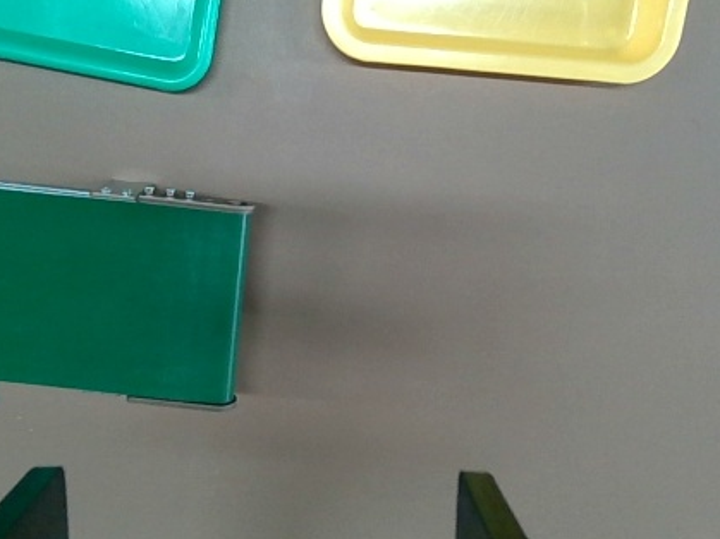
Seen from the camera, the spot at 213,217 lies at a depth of 18.5 inches.
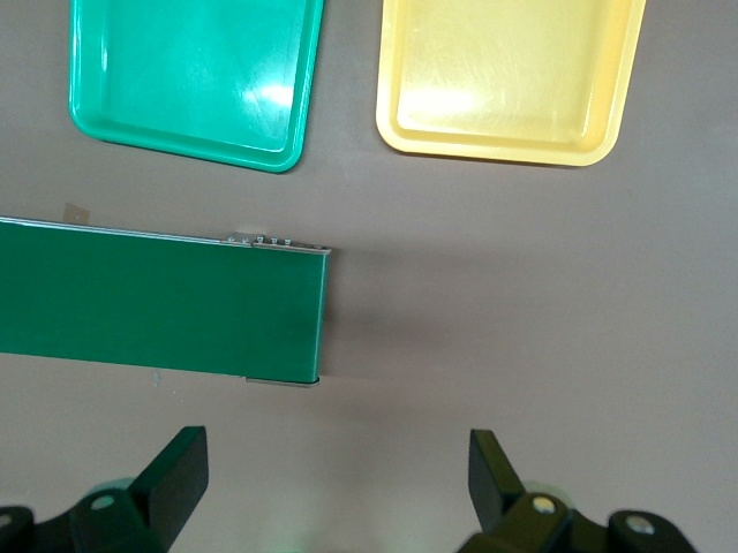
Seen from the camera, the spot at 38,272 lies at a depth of 18.5 inches.
